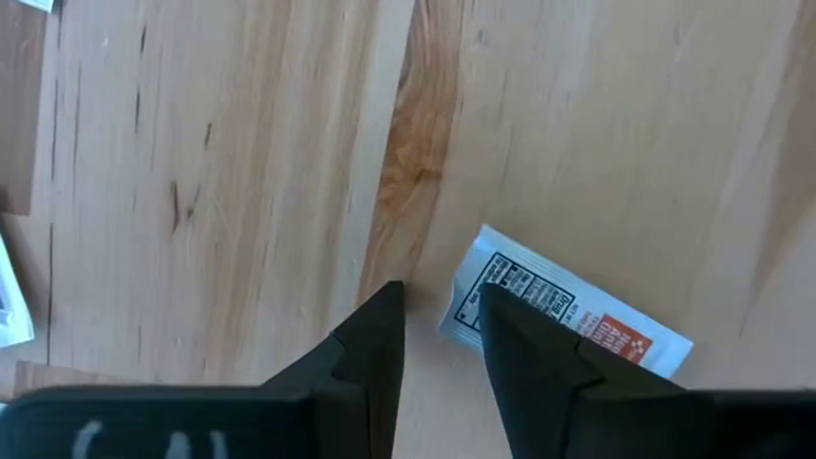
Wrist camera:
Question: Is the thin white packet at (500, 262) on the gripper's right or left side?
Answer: right

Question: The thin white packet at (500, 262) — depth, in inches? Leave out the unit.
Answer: 4.2

